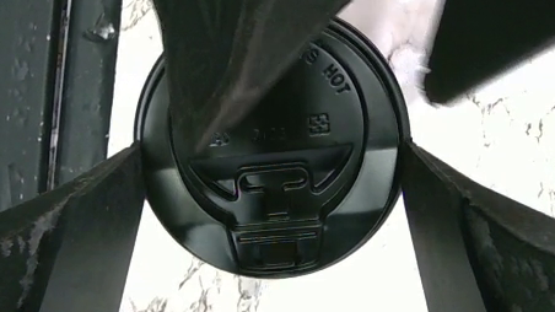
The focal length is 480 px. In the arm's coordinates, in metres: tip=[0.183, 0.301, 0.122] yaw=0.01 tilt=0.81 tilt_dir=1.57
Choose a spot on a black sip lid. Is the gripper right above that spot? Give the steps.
Black sip lid: pixel (287, 191)
Going straight down, the gripper lands at: (273, 159)
Gap right in the picture: about 0.004 m
Gap up in the picture: about -0.008 m
Picture right, in the arm's axes = (cos(yaw), sin(yaw)) = (cos(0.01), sin(0.01)) = (1.000, 0.010)
Picture up, in the arm's axes = (-sin(yaw), cos(yaw)) = (-0.010, 1.000)
Move = gap right * picture right + gap up * picture up = 0.004 * (1.000, 0.010) + (-0.008) * (-0.010, 1.000) = (0.004, -0.008) m
New position = tip + move = (0.183, 0.301) + (0.004, -0.008) = (0.187, 0.293) m
Distance to move = sqrt(0.004^2 + (-0.008)^2) = 0.009 m
Lined up (within 0.02 m)? 0.009 < 0.02, so yes
